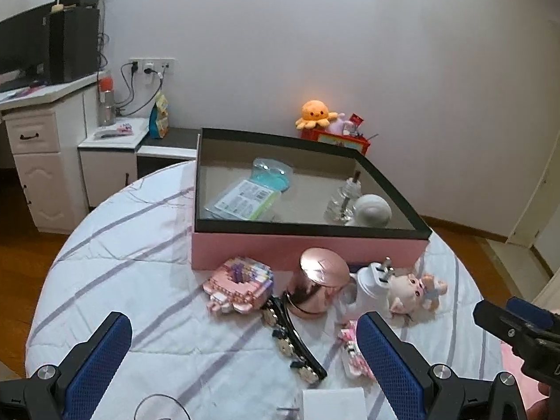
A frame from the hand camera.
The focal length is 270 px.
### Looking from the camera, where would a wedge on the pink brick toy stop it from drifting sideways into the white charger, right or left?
Right.

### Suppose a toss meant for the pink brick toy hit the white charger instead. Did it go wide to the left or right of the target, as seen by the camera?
Right.

